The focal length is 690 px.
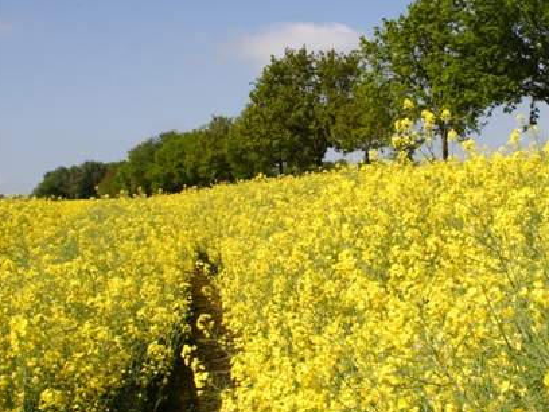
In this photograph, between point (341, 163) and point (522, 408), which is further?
point (341, 163)

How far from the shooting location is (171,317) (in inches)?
274

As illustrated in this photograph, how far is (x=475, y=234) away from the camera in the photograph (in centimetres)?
323

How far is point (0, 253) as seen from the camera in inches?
480

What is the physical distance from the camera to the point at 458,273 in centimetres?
433

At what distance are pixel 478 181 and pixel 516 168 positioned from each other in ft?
4.69

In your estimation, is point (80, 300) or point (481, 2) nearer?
point (80, 300)

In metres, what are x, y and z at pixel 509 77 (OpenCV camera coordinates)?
(7.60, -4.17, 21.60)

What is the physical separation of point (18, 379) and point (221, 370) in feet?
9.83

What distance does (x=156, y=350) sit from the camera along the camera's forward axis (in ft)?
21.0

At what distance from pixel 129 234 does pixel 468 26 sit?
48.2 feet

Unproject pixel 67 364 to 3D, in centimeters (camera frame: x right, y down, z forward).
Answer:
(-150, 116, 528)

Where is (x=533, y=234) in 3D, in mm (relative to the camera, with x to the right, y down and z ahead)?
(1516, 169, 3889)

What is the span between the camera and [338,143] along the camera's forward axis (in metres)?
34.4

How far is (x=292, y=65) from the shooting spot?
3811 cm

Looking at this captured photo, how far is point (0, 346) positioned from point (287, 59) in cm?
3417

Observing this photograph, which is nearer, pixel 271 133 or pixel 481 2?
pixel 481 2

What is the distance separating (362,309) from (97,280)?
16.2 feet

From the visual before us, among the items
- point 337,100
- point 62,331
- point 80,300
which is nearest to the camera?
point 62,331

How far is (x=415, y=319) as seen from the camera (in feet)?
10.4

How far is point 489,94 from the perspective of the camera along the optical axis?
69.6ft

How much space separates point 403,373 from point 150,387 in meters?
4.37

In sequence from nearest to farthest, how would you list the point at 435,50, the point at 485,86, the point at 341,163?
the point at 341,163 < the point at 485,86 < the point at 435,50
